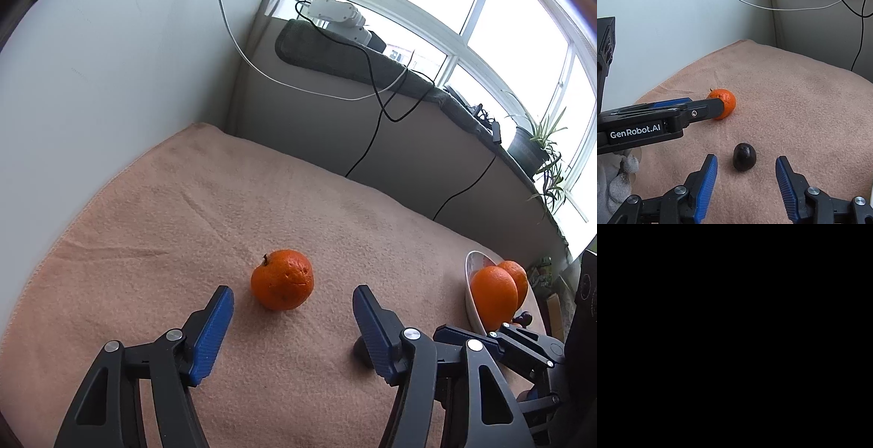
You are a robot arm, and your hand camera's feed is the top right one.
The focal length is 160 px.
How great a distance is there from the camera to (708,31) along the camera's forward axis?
0.334 meters

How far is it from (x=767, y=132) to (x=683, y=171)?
107 mm

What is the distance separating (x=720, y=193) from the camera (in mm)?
144

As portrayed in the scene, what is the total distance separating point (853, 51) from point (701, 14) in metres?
0.361

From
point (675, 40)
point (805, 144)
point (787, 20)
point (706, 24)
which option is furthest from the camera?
point (787, 20)

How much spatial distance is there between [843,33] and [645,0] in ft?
1.395

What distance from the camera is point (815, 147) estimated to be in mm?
155

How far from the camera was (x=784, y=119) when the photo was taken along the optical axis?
0.634 ft

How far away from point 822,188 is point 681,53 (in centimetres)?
33.9

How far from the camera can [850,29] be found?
27.1cm

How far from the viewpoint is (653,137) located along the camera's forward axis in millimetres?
99

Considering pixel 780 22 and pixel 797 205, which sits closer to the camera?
pixel 797 205

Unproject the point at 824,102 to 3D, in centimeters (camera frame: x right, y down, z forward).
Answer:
(11.8, -1.3, 19.4)

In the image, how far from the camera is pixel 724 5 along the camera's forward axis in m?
0.324

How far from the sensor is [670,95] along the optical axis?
0.289m

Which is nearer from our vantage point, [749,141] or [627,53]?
[749,141]

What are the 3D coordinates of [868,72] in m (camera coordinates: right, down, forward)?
(0.319, -0.100, 0.287)

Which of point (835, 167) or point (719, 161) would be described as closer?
point (835, 167)

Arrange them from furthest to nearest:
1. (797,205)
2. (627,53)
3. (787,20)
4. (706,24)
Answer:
1. (787,20)
2. (706,24)
3. (627,53)
4. (797,205)

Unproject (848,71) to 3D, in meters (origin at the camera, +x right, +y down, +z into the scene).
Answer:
(0.197, -0.074, 0.230)

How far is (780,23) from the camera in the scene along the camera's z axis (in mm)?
434

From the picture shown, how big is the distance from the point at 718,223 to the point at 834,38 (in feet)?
1.422

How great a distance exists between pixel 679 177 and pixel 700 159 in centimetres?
3.4
